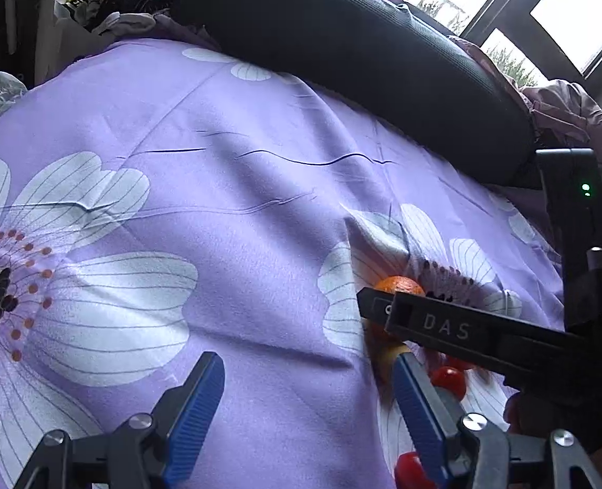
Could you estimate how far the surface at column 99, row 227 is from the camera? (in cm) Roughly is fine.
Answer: Roughly 16 centimeters
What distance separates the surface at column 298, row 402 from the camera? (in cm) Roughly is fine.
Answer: Roughly 13 centimeters
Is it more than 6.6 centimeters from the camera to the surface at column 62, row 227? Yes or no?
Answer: Yes
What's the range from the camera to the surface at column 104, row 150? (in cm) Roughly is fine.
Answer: Roughly 20 centimeters
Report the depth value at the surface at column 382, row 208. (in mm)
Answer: Roughly 268 millimeters
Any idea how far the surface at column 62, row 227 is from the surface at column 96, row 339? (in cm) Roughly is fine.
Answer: Roughly 8 centimeters
